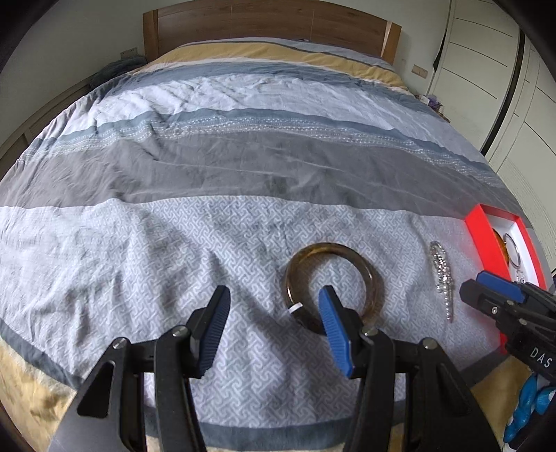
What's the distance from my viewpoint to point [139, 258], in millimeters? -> 146 mm
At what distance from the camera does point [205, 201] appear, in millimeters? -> 186 mm
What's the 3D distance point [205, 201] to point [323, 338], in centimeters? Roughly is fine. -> 15 cm
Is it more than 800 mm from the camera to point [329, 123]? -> no
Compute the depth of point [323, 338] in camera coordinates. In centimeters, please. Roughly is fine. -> 13 cm
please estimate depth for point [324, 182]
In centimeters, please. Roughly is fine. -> 21 cm
